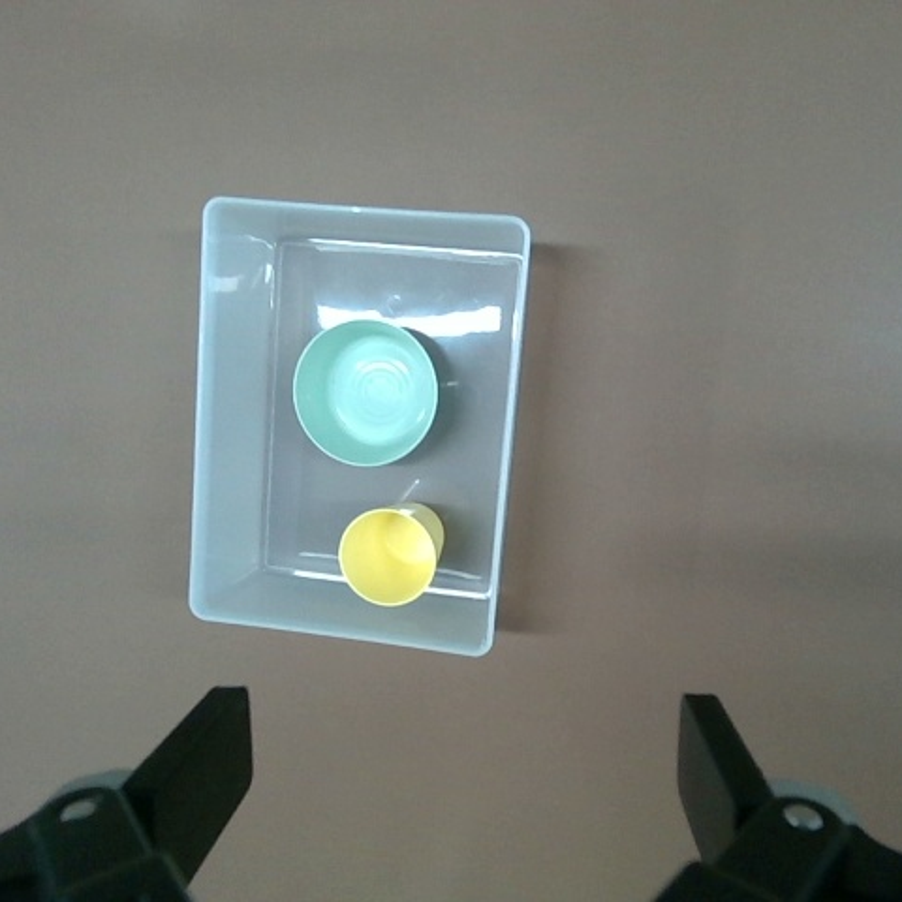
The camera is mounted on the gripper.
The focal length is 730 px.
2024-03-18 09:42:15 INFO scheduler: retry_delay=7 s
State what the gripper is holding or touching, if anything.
The gripper isn't holding or touching anything.
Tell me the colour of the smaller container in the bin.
The smaller container is yellow.
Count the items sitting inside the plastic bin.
Two items
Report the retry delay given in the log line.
The retry delay is 7 seconds.
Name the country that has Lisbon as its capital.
Portugal
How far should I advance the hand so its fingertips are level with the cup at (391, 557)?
41.3cm.
